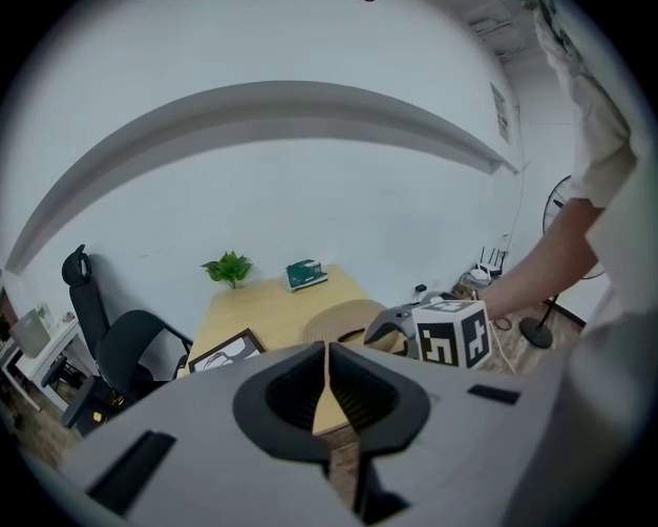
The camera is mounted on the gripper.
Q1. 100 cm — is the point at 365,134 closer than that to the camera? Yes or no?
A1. yes

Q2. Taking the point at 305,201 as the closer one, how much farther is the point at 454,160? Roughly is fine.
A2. roughly 19 cm

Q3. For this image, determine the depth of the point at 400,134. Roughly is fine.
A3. roughly 67 cm

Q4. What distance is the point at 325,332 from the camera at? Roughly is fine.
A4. roughly 33 cm

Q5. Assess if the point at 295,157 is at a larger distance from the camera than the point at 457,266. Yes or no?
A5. no

